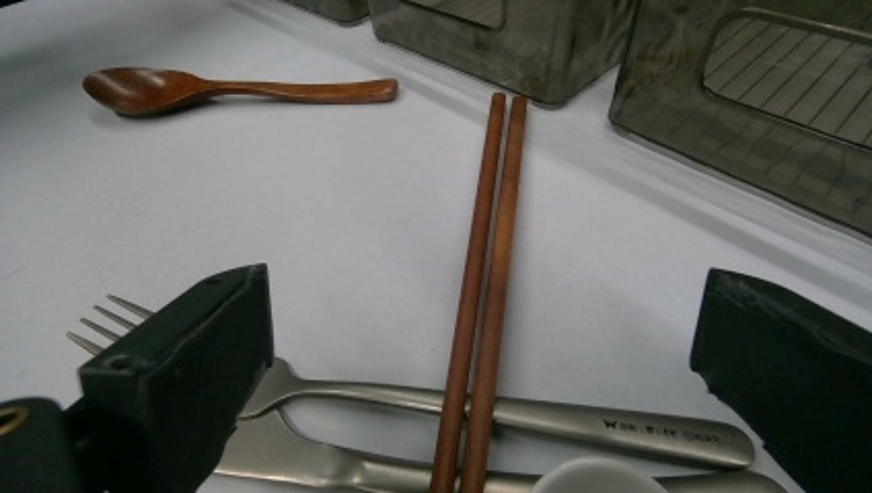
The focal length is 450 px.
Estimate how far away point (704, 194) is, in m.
0.180
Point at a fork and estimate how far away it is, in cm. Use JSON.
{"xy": [700, 442], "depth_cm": 11.7}
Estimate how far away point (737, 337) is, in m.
0.075
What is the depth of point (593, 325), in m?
0.146
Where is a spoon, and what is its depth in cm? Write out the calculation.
Pixel: (136, 91)
Opposite edges: (87, 92), (395, 92)
Span in the image = 395 − 87 = 308 px
Real span ≈ 17.7 cm
Distance from the camera = focal length × real span ÷ span in the image = 450 × 17.7 ÷ 308 = 25.9 cm
